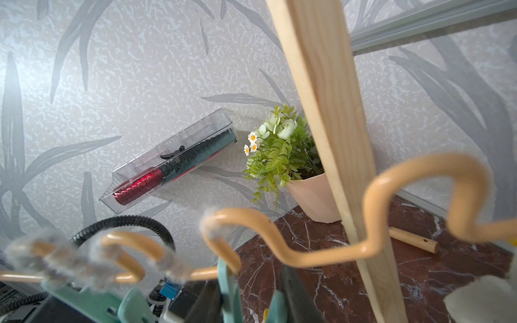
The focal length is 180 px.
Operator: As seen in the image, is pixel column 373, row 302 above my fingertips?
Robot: no
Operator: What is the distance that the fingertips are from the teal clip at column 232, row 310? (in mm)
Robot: 22 mm
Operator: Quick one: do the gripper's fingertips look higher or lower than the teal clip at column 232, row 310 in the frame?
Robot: higher
